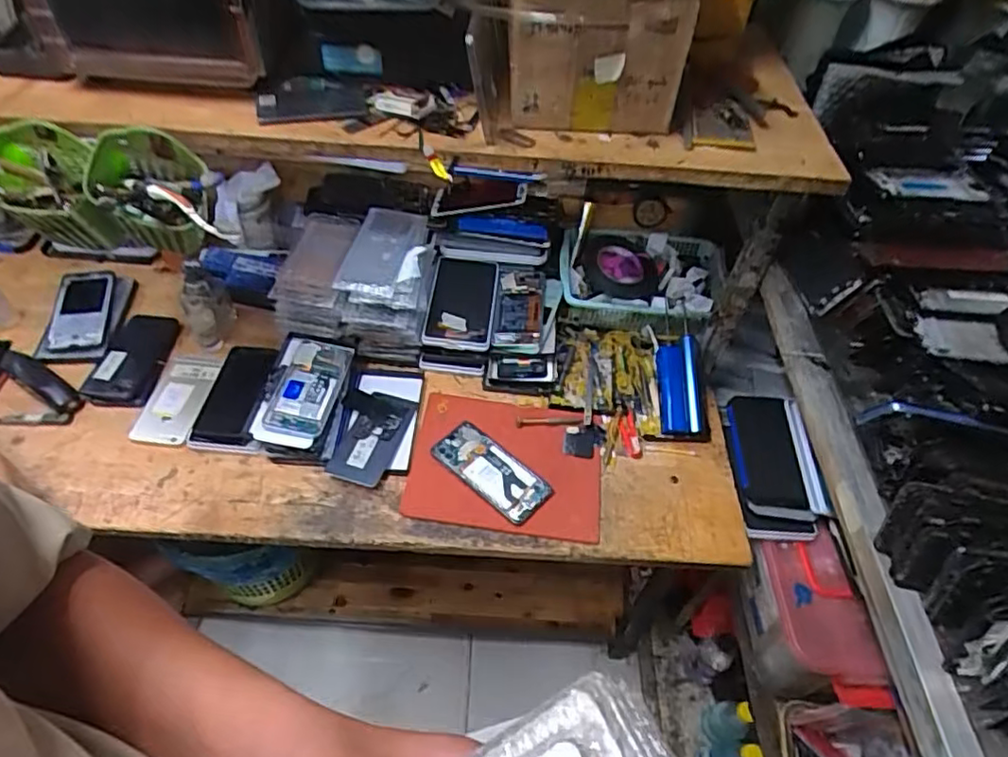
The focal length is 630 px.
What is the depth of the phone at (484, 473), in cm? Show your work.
Edges: (447, 433), (537, 509)
True span across the view ~ 15.2 cm
Apparent span = sqrt((537 - 447)**2 + (509 - 433)**2) = 118 px
Depth = focal length * true span / apparent span = 630 * 15.2 / 118 = 81.2 cm
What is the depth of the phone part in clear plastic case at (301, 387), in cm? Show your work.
Edges: (327, 343), (282, 447)
True span across the view ~ 15.2 cm
Apparent span = sqrt((327 - 282)**2 + (447 - 343)**2) = 113 px
Depth = focal length * true span / apparent span = 630 * 15.2 / 113 = 84.7 cm
